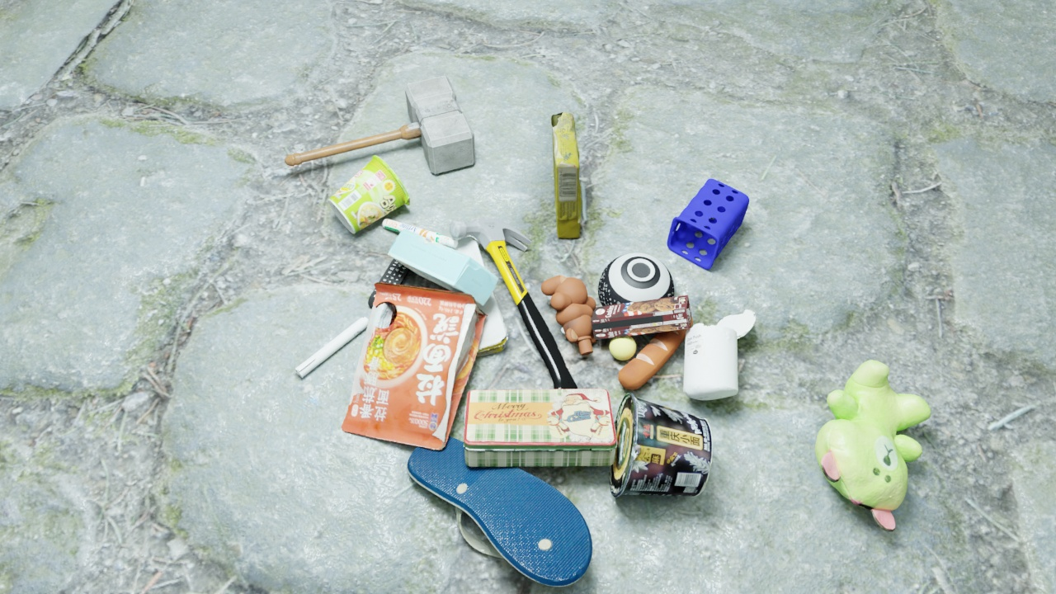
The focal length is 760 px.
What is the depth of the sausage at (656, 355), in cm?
113.3
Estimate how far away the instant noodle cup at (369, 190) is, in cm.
125.6
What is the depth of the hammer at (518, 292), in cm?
116.7
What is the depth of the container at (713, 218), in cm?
124.3
